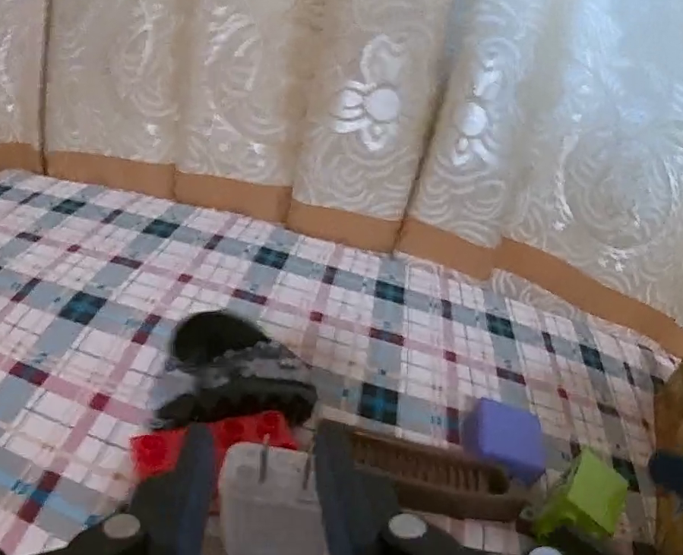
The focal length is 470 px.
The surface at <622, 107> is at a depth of 29.8 centimetres.
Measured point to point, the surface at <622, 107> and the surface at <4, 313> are 44.4 centimetres apart.
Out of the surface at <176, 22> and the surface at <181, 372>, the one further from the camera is the surface at <176, 22>.
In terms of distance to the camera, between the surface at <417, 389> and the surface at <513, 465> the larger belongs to the surface at <417, 389>.
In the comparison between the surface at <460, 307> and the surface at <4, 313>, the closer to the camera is the surface at <4, 313>.
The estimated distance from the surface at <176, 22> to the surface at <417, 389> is 29.4 centimetres.
